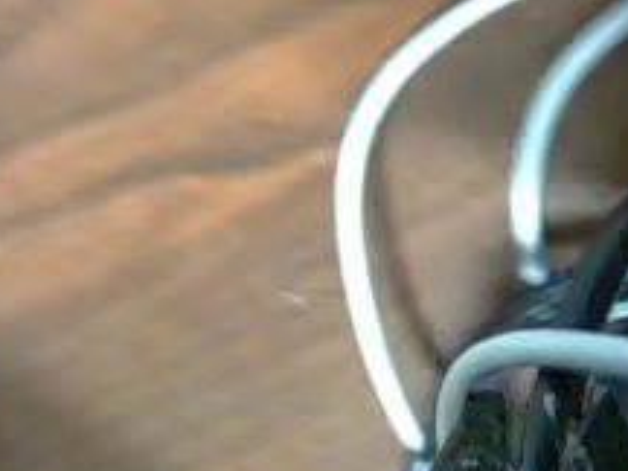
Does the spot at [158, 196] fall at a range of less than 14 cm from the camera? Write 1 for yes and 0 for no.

0

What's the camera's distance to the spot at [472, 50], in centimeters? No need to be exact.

14 cm

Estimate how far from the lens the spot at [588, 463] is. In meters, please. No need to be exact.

0.07 m

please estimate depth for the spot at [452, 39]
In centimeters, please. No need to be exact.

14 cm

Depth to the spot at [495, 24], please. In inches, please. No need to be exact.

6 in

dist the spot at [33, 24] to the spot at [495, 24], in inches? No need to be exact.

4 in

